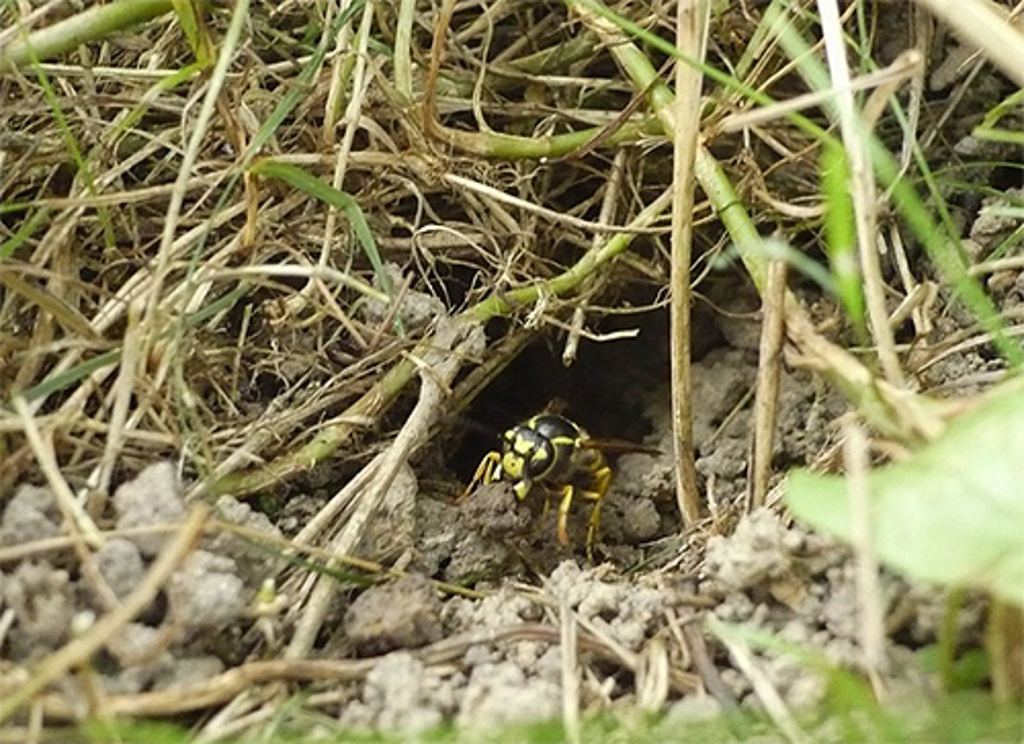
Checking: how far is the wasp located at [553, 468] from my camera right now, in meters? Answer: 0.217 meters
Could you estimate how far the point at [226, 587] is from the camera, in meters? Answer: 0.165 meters
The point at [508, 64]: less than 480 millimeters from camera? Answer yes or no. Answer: yes
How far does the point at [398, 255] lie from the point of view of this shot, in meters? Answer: 0.205 meters
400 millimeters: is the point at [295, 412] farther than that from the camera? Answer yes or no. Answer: no
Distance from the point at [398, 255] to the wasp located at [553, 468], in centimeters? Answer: 3.1 centimeters
